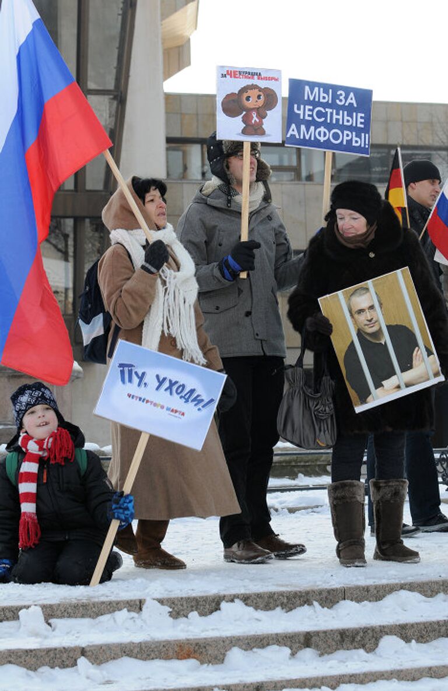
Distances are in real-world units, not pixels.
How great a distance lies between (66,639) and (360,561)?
2.66m

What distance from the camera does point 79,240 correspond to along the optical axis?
146 ft

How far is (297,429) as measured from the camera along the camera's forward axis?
11.0 meters

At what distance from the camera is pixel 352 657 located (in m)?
8.48

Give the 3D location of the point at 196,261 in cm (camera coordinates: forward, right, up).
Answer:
(1198, -14, 44)

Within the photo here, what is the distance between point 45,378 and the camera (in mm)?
10281

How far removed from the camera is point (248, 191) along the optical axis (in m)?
11.6

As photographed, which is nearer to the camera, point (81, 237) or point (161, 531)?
point (161, 531)

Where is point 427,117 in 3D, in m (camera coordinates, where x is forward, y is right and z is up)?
(64.75, 5.71, 6.40)

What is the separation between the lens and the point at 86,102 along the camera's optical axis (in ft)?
34.5

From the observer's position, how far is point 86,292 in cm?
1134

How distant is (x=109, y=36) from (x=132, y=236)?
31528mm

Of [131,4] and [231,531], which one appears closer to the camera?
[231,531]

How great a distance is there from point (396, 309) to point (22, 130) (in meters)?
1.99

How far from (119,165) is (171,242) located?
38.1m

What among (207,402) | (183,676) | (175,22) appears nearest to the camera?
(183,676)

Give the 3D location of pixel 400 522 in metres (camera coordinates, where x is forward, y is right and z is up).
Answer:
(11.15, 0.85, -0.86)

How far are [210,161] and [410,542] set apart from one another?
2.39 metres

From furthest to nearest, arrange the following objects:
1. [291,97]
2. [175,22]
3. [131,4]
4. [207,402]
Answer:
1. [175,22]
2. [131,4]
3. [291,97]
4. [207,402]

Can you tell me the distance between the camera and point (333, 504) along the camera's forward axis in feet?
36.0

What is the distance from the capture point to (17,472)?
1025 centimetres

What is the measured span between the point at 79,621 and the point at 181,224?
3.95 m

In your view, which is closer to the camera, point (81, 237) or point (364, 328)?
point (364, 328)
